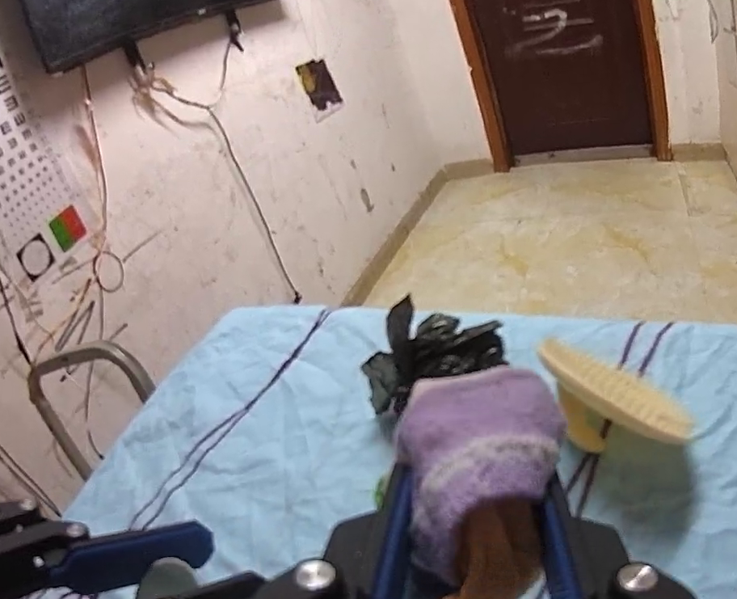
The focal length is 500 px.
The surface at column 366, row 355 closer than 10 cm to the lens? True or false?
False.
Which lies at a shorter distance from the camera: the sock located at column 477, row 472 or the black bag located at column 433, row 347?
sock
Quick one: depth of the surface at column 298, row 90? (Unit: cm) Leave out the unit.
158.9
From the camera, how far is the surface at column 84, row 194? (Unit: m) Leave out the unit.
0.938
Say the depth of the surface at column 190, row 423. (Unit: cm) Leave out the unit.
30.7
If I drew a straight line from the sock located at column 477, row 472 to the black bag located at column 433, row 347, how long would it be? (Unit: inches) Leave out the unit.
4.8
